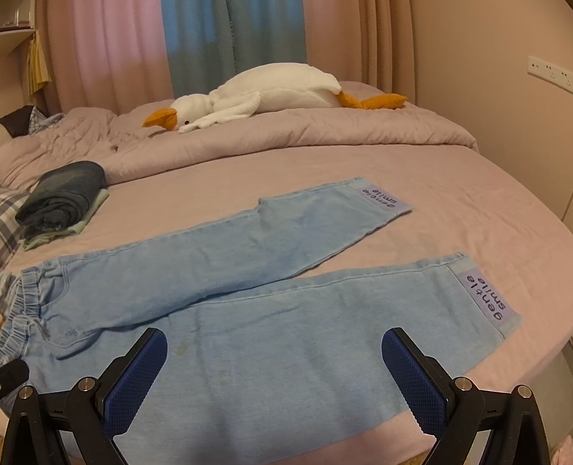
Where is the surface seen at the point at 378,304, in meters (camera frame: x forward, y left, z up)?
(0.270, -0.105, -0.079)

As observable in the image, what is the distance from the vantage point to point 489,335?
8.40 inches

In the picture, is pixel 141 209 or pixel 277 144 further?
pixel 277 144

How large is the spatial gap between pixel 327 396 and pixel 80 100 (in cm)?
181.8

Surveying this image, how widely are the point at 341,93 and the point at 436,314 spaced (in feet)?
2.584

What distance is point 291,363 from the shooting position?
22.1cm

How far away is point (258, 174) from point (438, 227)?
386 mm

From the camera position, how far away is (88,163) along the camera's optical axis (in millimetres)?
525

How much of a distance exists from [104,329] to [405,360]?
31.8cm

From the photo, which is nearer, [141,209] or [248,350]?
[248,350]

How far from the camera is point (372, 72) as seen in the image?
129.6cm

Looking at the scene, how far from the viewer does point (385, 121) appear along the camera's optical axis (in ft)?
2.284

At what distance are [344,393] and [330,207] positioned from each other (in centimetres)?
30.4

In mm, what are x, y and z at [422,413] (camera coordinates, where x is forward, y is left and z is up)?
(61, -47, -59)

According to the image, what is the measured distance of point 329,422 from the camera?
171 mm

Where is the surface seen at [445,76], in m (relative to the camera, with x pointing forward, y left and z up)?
(1.070, -0.918, 0.922)

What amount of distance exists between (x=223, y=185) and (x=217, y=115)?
34.3cm

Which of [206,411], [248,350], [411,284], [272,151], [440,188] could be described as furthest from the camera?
[272,151]

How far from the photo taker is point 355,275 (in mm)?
308

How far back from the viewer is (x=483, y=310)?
0.796 ft

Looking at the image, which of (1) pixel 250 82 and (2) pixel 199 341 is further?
(1) pixel 250 82

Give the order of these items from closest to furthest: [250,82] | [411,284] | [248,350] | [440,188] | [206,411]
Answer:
[206,411], [248,350], [411,284], [440,188], [250,82]

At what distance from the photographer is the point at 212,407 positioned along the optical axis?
184 millimetres
